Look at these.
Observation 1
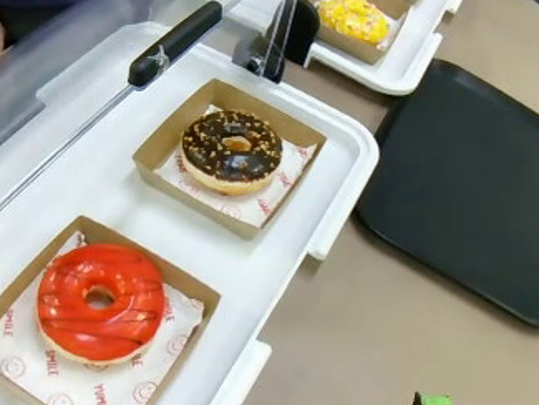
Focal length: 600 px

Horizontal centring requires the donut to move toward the right.
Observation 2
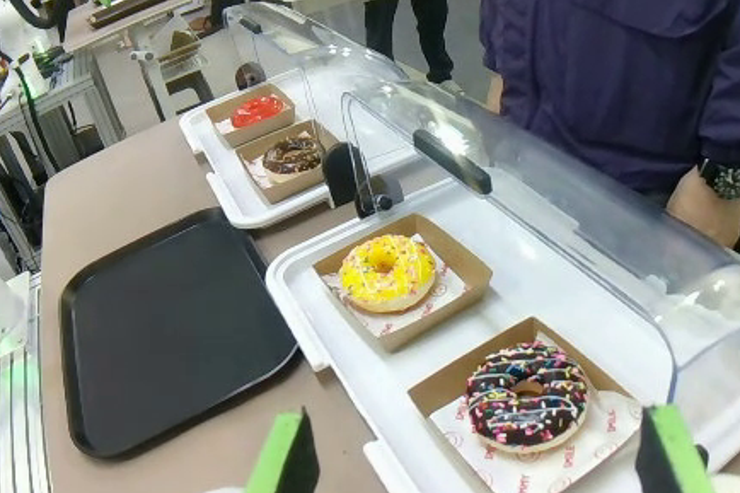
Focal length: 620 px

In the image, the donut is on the right.
